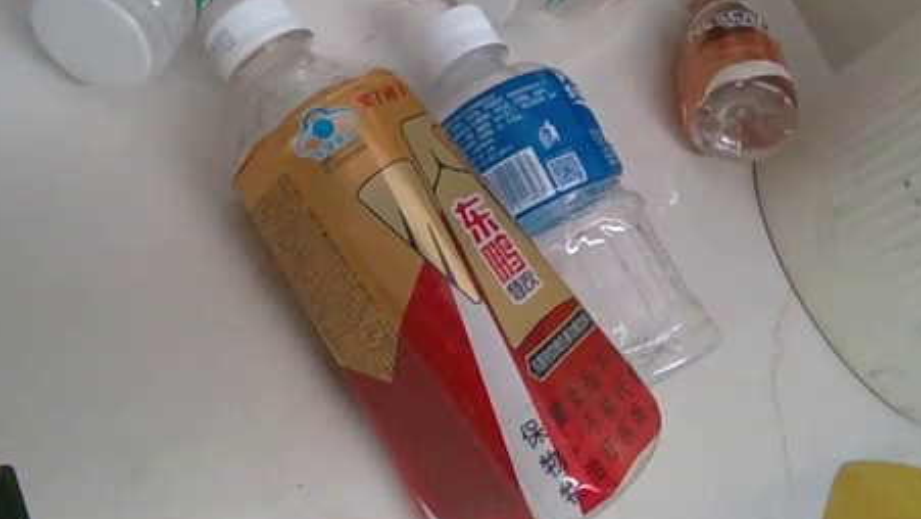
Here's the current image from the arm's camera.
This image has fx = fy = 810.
Q1. Which way does the red bottle at column 440, row 329 slide in the picture if it's pulled toward the small orange bottle at column 732, row 84, left or right?
[1] right
[2] left
A1. [1]

Q2. Do you agree or disagree: the gripper isn't to the right of the small orange bottle at column 732, row 84 in the wrist camera image.
[1] agree
[2] disagree
A2. [1]

Q3. If the small orange bottle at column 732, row 84 and the red bottle at column 440, row 329 were slid sideways until both sat on one line of sight from the camera, which would be hidden behind the other, the red bottle at column 440, row 329 or the small orange bottle at column 732, row 84?
[1] the small orange bottle
[2] the red bottle
A3. [1]

